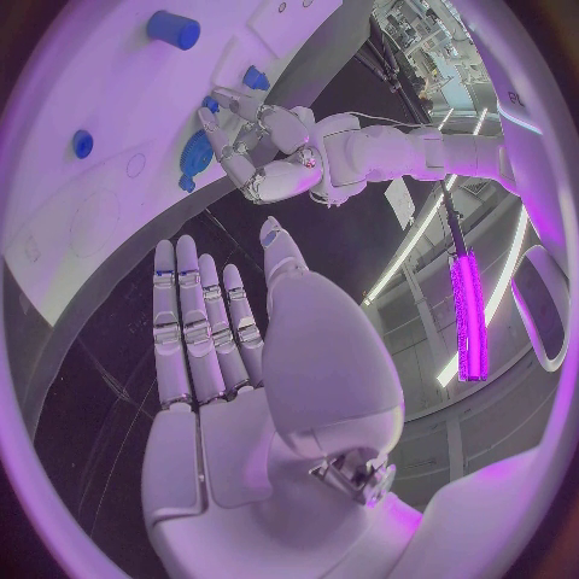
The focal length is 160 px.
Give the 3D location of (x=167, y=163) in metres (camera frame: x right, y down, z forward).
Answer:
(-0.147, -0.128, 0.150)

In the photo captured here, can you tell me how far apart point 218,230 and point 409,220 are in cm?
138.1

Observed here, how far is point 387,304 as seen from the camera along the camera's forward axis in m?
2.656

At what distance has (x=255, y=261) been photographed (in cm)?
96.3

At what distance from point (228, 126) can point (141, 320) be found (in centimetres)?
68.1

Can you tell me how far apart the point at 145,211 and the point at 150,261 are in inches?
24.88

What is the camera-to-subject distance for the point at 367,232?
990 mm

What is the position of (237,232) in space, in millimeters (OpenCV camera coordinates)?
(-271, -268, 904)

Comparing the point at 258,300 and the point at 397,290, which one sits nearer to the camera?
the point at 258,300

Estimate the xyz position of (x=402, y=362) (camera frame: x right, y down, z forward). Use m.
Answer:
(2.046, 1.010, 2.261)

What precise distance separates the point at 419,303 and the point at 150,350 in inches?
113.81

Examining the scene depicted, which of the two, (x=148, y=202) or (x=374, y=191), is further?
(x=374, y=191)

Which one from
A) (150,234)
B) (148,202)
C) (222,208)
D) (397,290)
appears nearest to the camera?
(148,202)

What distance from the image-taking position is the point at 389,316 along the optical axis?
261.6 cm

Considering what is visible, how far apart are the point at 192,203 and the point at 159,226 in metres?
0.092

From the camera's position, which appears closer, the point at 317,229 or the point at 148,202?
the point at 148,202

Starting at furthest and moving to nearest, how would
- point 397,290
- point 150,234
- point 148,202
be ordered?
point 397,290 → point 150,234 → point 148,202

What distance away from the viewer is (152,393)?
0.478 m

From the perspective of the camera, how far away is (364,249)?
102.4 cm

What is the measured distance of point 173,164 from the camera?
0.163m

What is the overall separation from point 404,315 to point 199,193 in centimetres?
317.4

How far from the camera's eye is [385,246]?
1.028 m

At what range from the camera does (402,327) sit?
2430 millimetres
